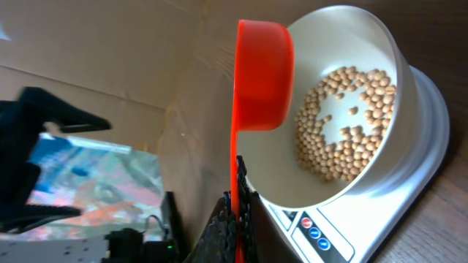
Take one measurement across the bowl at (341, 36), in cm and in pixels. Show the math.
True span ≈ 13.7 cm
Edge pixels: (293, 209), (380, 22)
Apparent span = sqrt((380 - 293)^2 + (209 - 22)^2) = 206 px
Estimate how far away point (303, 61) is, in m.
0.252
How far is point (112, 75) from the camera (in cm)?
85.5
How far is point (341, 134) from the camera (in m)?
0.220
